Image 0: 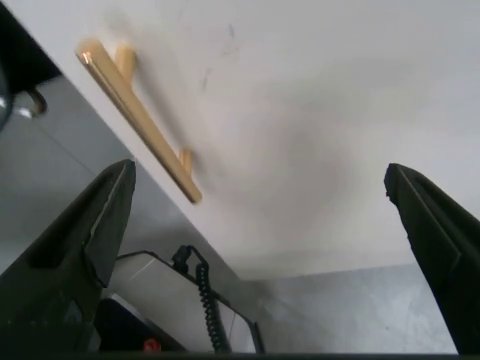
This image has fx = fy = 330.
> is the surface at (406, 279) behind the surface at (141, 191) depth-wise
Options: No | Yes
No
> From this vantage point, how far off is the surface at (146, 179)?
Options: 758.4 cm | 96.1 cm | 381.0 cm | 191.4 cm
96.1 cm
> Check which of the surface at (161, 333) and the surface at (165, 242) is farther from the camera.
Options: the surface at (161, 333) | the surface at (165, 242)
the surface at (165, 242)
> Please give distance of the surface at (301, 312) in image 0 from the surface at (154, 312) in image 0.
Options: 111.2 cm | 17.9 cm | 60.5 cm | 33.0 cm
33.0 cm
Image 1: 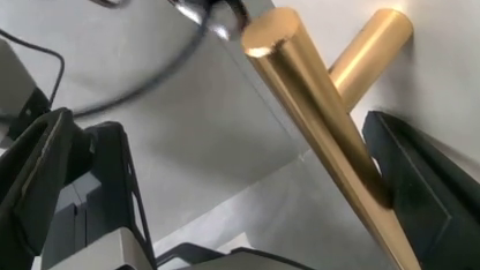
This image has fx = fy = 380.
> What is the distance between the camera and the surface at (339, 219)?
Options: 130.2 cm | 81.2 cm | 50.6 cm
81.2 cm
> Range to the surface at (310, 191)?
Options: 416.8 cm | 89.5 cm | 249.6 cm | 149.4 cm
89.5 cm
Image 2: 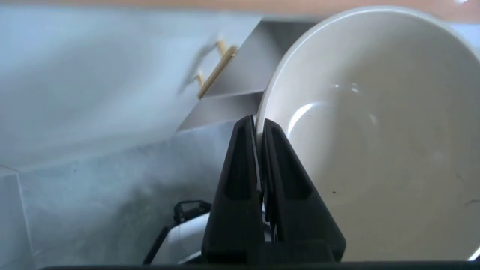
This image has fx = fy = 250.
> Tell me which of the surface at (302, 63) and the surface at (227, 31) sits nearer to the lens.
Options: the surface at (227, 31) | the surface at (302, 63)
the surface at (302, 63)
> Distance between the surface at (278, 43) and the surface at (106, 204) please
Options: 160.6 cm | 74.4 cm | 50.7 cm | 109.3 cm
74.4 cm
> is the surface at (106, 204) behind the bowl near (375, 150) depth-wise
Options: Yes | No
Yes
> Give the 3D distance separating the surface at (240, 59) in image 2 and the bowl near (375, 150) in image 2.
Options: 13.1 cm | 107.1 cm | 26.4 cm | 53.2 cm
53.2 cm
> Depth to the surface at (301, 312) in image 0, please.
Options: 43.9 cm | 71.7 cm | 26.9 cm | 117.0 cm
71.7 cm
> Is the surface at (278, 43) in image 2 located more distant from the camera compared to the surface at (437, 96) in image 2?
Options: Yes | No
Yes
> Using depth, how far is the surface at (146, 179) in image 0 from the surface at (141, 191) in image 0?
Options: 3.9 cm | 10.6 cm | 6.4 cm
3.9 cm
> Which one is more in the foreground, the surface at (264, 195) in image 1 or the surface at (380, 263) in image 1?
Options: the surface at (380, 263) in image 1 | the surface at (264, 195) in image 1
the surface at (380, 263) in image 1
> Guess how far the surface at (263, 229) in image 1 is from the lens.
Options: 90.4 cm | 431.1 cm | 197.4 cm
90.4 cm
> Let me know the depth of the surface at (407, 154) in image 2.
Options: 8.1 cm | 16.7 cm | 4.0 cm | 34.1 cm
16.7 cm
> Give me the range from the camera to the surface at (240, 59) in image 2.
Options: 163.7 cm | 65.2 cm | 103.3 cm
65.2 cm
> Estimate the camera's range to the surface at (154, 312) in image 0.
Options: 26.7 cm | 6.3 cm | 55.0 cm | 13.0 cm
55.0 cm
